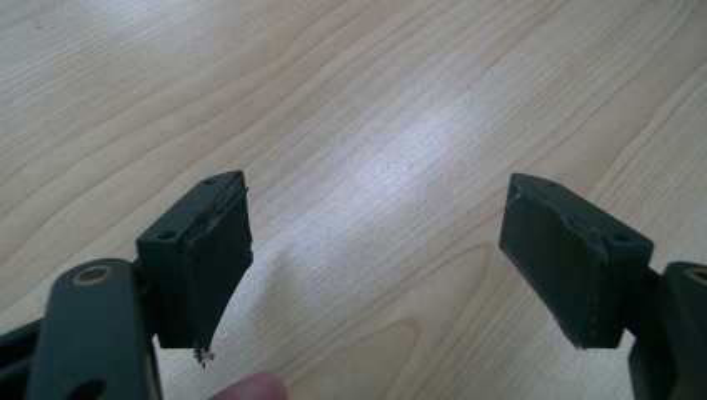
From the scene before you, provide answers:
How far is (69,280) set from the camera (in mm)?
66

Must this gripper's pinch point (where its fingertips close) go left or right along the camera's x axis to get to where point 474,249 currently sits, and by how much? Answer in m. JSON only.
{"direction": "right", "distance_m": 0.041}

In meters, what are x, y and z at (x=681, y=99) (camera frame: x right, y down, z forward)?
(0.151, -0.047, 0.166)

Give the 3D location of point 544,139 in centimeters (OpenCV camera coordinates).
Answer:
(8.2, -2.6, 15.5)

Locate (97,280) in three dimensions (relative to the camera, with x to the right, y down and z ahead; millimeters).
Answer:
(-47, 15, 67)

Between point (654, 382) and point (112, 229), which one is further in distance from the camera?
point (112, 229)

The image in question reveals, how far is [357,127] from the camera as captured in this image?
154mm

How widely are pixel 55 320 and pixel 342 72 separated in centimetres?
13.8

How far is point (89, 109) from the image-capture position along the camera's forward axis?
6.00 inches

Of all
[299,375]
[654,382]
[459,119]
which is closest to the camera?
[654,382]

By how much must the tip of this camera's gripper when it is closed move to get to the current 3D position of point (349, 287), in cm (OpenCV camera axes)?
(-0.6, 3.6, 2.2)

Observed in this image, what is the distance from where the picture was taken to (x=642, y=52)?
0.576 feet

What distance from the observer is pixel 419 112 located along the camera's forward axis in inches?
6.22

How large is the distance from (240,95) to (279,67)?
2.2 cm

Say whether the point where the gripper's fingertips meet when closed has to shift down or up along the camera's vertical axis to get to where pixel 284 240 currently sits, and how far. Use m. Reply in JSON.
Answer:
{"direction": "down", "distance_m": 0.020}

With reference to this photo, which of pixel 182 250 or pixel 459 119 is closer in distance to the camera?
pixel 182 250

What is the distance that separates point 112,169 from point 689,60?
26.6 cm

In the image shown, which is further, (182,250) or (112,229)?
(112,229)

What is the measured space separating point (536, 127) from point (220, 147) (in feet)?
0.442

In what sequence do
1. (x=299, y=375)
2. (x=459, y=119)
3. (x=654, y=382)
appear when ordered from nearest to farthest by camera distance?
(x=654, y=382), (x=299, y=375), (x=459, y=119)

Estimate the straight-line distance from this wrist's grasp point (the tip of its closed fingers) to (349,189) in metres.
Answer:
0.036

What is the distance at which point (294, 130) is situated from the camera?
152 mm

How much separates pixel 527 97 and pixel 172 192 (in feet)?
0.516

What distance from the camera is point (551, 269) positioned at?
0.288 feet

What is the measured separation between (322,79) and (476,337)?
12.2cm

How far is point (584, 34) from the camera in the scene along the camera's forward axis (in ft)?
0.586

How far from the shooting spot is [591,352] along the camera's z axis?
0.125 meters
